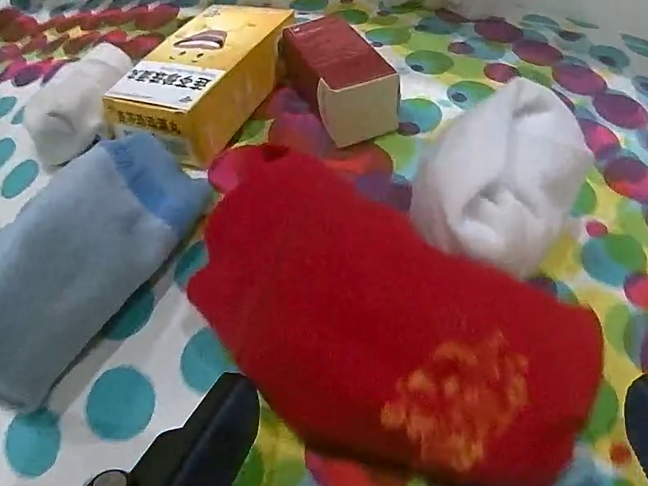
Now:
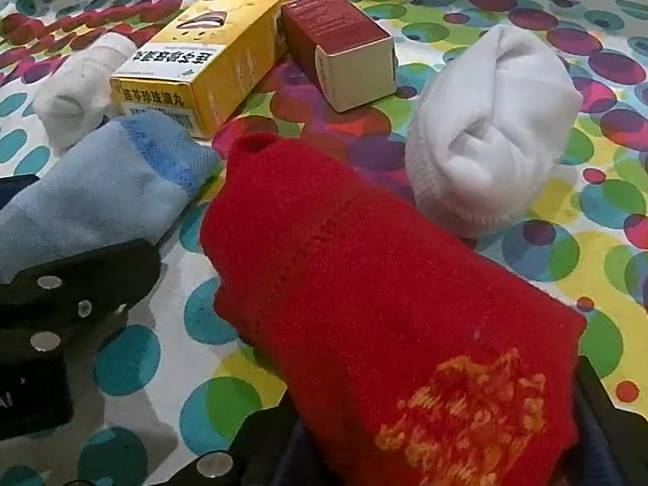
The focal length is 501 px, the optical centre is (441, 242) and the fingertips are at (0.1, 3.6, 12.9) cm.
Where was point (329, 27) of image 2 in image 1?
[332, 57]
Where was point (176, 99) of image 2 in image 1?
[172, 126]
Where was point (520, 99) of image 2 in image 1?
[534, 159]
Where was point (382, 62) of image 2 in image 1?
[387, 98]
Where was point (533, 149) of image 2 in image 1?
[544, 210]
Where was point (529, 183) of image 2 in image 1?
[538, 246]
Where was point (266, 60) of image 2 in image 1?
[265, 84]
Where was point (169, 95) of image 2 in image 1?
[165, 122]
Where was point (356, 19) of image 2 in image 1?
[360, 49]
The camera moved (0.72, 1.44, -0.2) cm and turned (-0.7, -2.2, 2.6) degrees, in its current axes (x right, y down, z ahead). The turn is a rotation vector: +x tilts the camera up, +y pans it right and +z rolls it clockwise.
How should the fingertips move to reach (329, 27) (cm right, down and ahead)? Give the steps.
Match in image 1: (332, 57)
Lens distortion: too large to triangulate
Estimated depth ≈ 18.8 cm
Right of the camera ≈ -4.6 cm
Down from the camera ≈ -8.8 cm
Offset = (right, down, depth) − fingertips = (-4.6, -8.8, 18.8) − (0.1, 3.6, 12.9) = (-4.7, -12.4, 5.9) cm
Between the fingers? no
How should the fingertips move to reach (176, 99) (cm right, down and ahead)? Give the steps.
Match in image 1: (172, 126)
Lens distortion: too large to triangulate
Estimated depth ≈ 17.0 cm
Right of the camera ≈ -10.4 cm
Down from the camera ≈ -5.6 cm
Offset = (right, down, depth) − fingertips = (-10.4, -5.6, 17.0) − (0.1, 3.6, 12.9) = (-10.5, -9.2, 4.1) cm
Between the fingers? no
